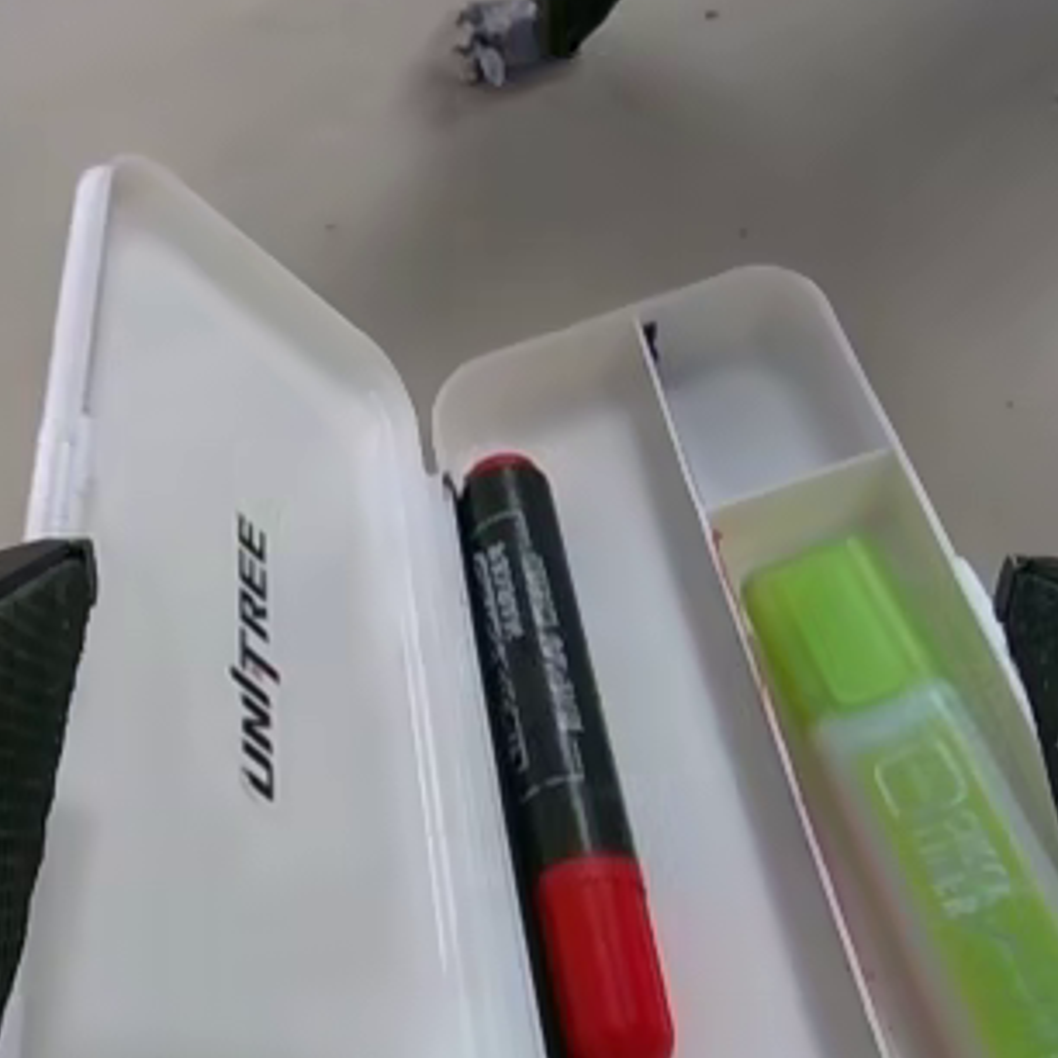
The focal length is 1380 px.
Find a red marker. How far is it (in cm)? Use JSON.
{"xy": [561, 776], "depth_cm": 21.6}
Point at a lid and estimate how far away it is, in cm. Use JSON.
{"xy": [216, 810], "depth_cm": 16.4}
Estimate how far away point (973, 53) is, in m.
0.334
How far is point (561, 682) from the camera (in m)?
0.230
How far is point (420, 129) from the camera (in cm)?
40.0
